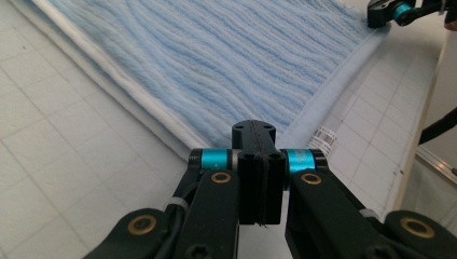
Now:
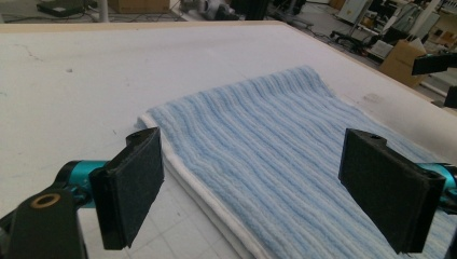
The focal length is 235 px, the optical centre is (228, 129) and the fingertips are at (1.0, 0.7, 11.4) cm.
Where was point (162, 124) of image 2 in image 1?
out of view
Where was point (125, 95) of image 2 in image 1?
out of view
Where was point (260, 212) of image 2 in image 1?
[119, 34]
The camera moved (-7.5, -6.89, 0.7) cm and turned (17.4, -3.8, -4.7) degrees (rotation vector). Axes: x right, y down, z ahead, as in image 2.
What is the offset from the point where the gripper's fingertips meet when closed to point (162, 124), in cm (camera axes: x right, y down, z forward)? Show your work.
Same point in image 1: out of view, so can't triangulate
Estimated depth ≈ 20.2 cm
Right of the camera = (x − centre x) × depth / focal length = (162 − 228) × 20.2 / 235 = -5.7 cm
Down from the camera = (y − centre y) × depth / focal length = (124 − 129) × 20.2 / 235 = -0.4 cm
From the fingertips = (right, down, depth) − fingertips = (-5.7, -0.4, 20.2) − (1.0, 0.7, 11.4) = (-6.7, -1.1, 8.8) cm
Would closing now pinch that exact spot? no
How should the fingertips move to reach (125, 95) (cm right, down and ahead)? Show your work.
Same point in image 1: out of view, so can't triangulate
Estimated depth ≈ 22.8 cm
Right of the camera = (x − centre x) × depth / focal length = (125 − 228) × 22.8 / 235 = -10.0 cm
Down from the camera = (y − centre y) × depth / focal length = (95 − 129) × 22.8 / 235 = -3.3 cm
From the fingertips = (right, down, depth) − fingertips = (-10.0, -3.3, 22.8) − (1.0, 0.7, 11.4) = (-11.0, -4.0, 11.4) cm
Would closing now pinch that exact spot? no
